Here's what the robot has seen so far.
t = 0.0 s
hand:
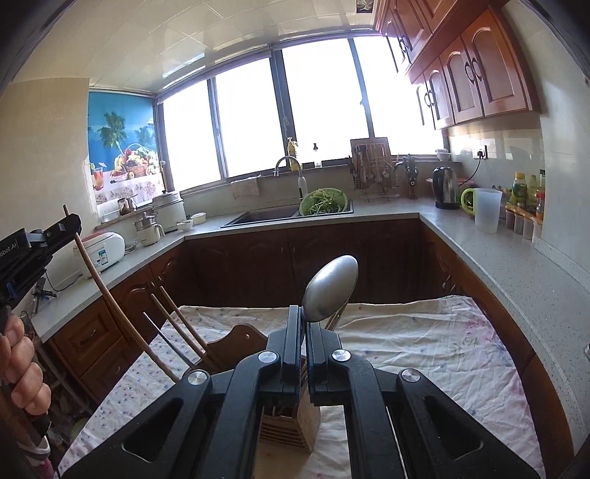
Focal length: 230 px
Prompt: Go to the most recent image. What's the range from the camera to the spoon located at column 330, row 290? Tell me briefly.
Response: About 0.103 m.

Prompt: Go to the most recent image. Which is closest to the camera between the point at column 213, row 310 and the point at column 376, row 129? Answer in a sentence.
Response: The point at column 213, row 310 sits closer.

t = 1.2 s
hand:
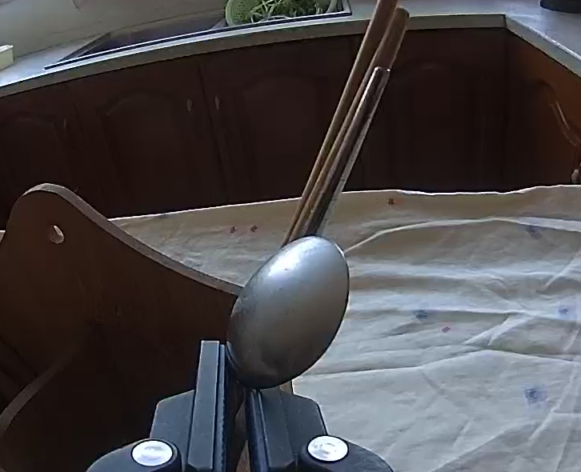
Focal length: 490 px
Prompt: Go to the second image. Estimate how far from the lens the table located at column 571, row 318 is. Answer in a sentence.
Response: It's 0.298 m away.

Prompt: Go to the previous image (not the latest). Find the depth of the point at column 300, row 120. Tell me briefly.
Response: 1.624 m from the camera.

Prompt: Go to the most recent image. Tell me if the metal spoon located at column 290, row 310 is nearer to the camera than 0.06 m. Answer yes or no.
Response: No.

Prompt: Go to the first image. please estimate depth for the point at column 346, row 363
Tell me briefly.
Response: Maybe 0.075 m.

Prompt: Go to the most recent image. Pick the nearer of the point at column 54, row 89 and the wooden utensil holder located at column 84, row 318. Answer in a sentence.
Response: The nearer one is the wooden utensil holder located at column 84, row 318.

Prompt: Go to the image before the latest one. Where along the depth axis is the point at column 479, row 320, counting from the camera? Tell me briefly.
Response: 0.351 m.

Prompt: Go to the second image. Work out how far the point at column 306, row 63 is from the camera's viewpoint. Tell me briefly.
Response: 1.046 m or so.

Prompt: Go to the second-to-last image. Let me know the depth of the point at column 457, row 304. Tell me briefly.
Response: About 0.410 m from the camera.

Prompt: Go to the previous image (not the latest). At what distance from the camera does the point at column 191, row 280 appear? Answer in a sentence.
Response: The camera is 1.414 m from the point at column 191, row 280.

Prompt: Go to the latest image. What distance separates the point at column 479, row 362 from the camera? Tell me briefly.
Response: 0.286 m from the camera.

